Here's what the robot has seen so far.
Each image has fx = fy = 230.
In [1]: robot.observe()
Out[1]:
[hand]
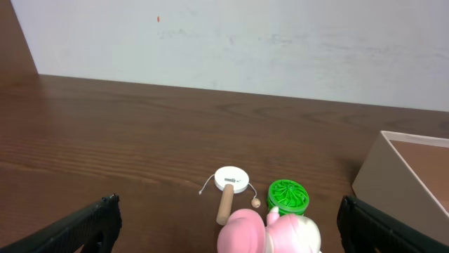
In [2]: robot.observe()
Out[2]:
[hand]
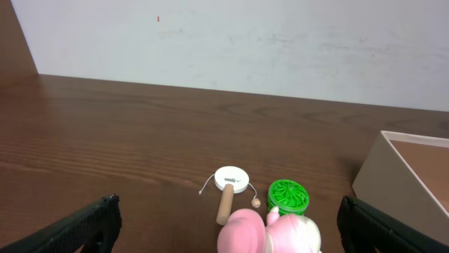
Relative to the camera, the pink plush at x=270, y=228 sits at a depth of 9.2 inches.
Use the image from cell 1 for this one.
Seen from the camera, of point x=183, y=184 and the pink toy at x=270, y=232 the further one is point x=183, y=184.
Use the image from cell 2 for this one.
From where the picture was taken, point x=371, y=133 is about 19.0 inches away.
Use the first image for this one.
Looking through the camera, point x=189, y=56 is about 22.6 inches away.
